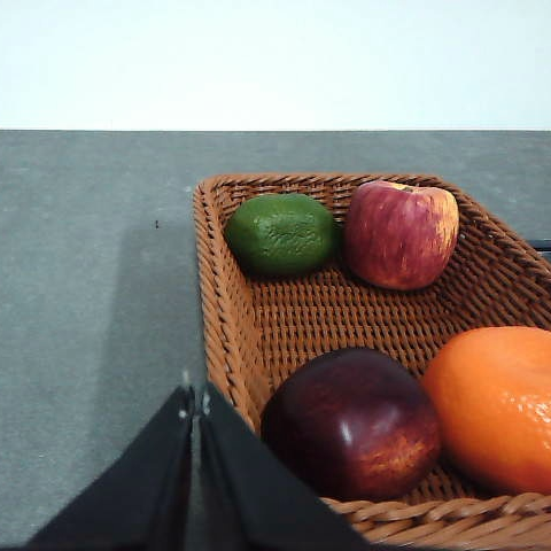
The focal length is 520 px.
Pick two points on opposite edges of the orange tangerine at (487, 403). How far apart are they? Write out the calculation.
Actual span ≈ 6.7 cm
Opposite edges: (487, 327), (487, 480)
Apparent span = 480 − 327 = 153 px
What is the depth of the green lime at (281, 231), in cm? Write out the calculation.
Actual span ≈ 5.9 cm
Opposite edges: (281, 193), (281, 278)
Apparent span = 278 − 193 = 85 px
Distance from the camera = focal length × actual span ÷ apparent span = 520 × 5.9 ÷ 85 = 36.1 cm
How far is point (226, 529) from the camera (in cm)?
8.4
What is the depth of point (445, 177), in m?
0.583
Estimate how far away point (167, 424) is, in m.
0.104
